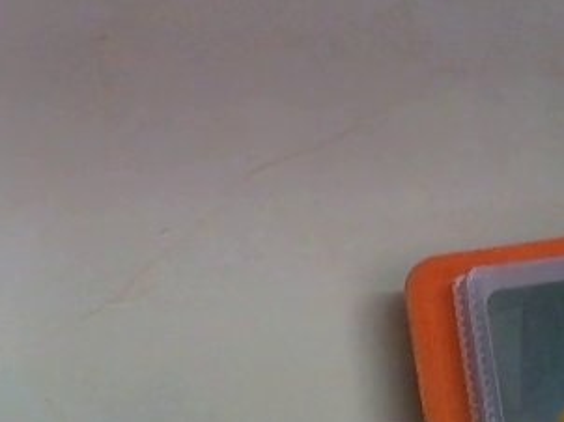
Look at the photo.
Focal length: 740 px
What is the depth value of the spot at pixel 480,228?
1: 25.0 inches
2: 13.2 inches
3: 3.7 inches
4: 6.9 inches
4
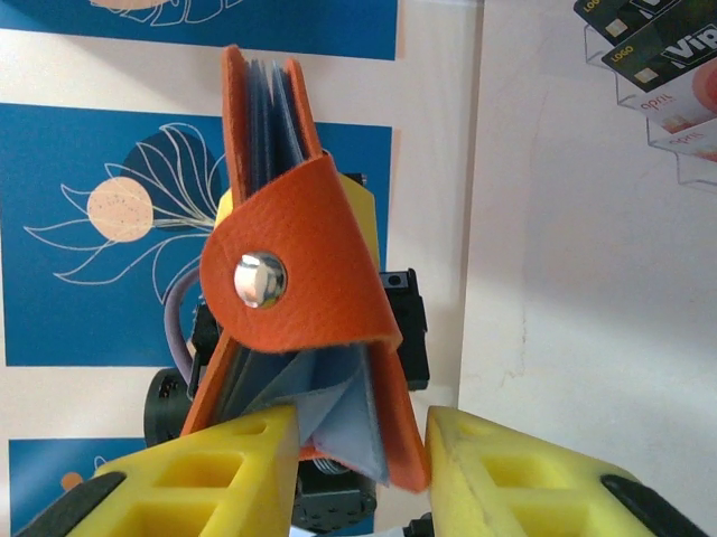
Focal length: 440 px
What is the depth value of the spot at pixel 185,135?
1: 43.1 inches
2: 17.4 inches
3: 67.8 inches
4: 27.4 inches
4
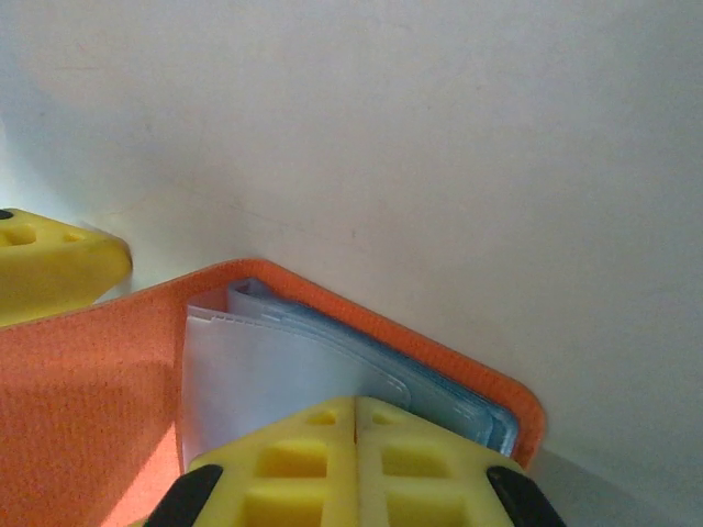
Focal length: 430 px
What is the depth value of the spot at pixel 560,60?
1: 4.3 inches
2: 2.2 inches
2
